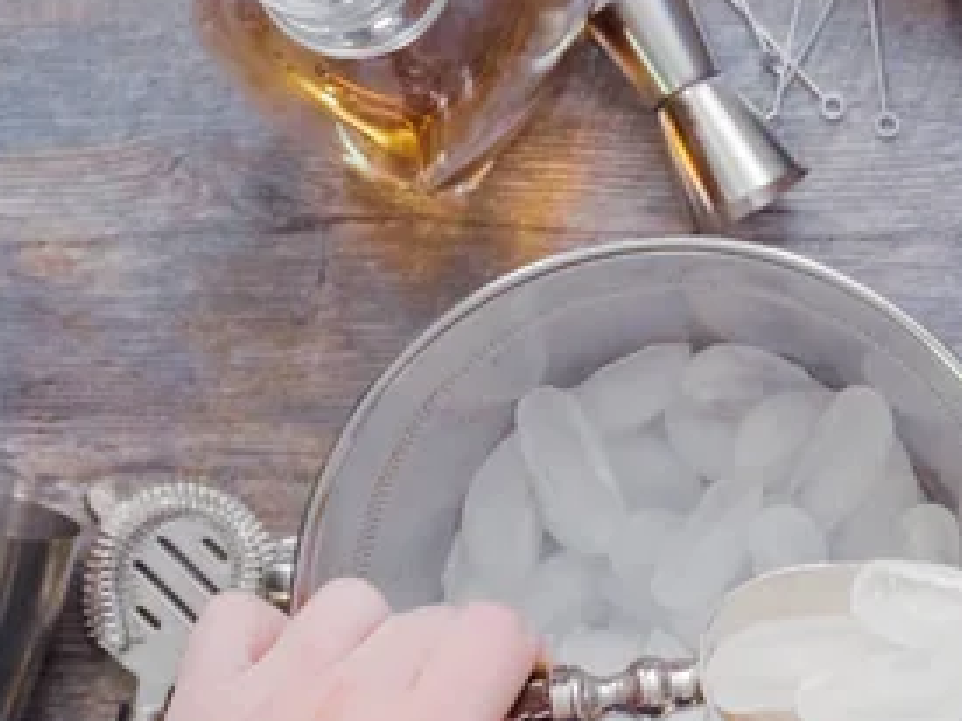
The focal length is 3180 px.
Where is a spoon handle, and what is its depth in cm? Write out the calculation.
Location: (603, 698)
Endpoints: (508, 715), (701, 680)
Span in pixels = √((701 − 508)² + (715 − 680)²) = 196 px
Physical span ≈ 5.1 cm
Distance = focal length × physical span / span in pixels = 3180 × 5.1 / 196 = 82.7 cm
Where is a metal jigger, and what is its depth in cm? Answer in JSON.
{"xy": [694, 103], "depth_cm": 96.7}
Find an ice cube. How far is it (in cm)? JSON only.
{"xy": [897, 694], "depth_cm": 85.9}
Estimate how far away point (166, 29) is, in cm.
100.7
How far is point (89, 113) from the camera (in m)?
1.009
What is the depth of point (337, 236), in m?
1.004
